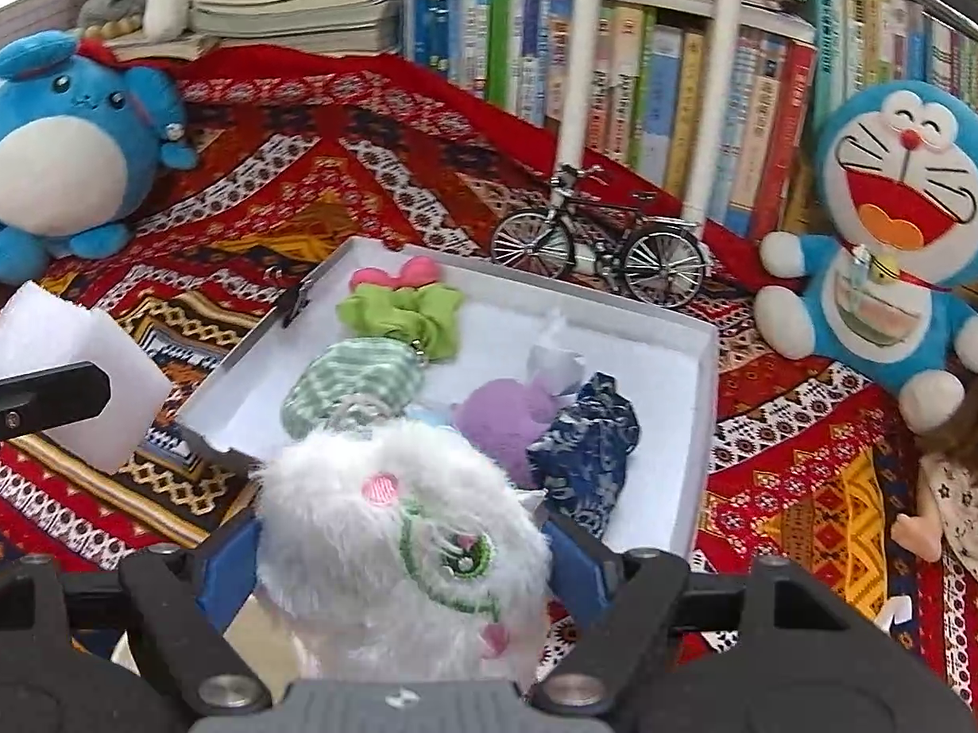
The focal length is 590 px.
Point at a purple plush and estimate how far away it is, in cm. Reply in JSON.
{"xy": [505, 414], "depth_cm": 32.7}
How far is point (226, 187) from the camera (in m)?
0.572
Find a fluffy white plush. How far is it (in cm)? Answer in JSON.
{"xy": [403, 561], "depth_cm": 11.4}
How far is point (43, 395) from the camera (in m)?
0.160
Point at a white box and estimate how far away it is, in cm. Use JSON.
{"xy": [659, 357], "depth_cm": 40.2}
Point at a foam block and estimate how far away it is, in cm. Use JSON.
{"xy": [37, 333], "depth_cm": 18.6}
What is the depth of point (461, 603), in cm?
11.3
